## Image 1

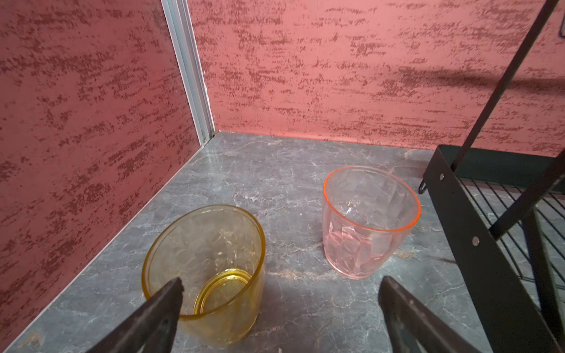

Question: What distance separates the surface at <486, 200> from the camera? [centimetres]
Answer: approx. 26.5 cm

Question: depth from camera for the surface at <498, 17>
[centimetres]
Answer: approx. 30.2 cm

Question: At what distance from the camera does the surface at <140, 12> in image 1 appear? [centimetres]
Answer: approx. 32.3 cm

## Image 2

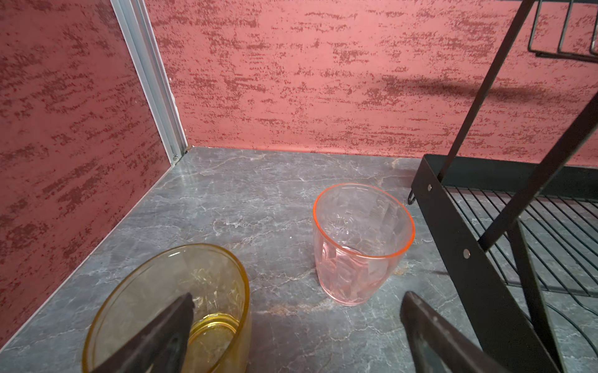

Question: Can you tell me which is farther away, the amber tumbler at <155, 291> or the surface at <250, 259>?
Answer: the surface at <250, 259>

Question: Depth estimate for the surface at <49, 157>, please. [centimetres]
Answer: approx. 25.0 cm

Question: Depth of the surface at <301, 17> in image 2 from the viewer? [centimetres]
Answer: approx. 33.9 cm

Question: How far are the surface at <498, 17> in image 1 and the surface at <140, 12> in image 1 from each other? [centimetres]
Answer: approx. 56.0 cm

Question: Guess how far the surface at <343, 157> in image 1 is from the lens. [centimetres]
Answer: approx. 39.4 cm

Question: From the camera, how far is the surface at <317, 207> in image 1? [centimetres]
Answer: approx. 29.5 cm

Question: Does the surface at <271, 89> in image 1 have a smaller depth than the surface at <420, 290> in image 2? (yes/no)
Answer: no

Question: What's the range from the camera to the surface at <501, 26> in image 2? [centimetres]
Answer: approx. 32.7 cm

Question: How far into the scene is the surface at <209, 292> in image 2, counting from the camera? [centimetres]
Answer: approx. 17.4 cm

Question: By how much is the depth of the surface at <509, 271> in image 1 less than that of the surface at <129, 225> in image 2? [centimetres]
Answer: 13.6 cm

